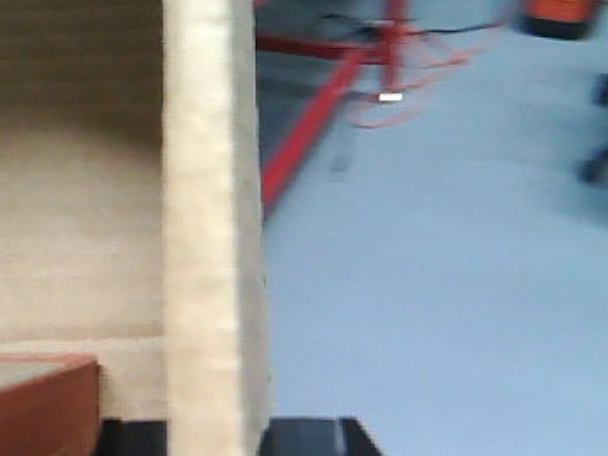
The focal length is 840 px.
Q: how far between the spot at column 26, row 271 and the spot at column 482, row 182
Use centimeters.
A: Roughly 183.5 centimeters.
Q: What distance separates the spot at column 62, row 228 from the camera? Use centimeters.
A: Roughly 26.0 centimeters from the viewpoint.
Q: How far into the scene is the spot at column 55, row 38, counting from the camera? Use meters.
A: About 0.266 meters.
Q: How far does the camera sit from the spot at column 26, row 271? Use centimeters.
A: I'd say 25.9 centimeters.
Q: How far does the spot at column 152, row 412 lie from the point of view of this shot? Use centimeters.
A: Depth: 25.2 centimeters.
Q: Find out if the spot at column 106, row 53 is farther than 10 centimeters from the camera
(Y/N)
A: Y.
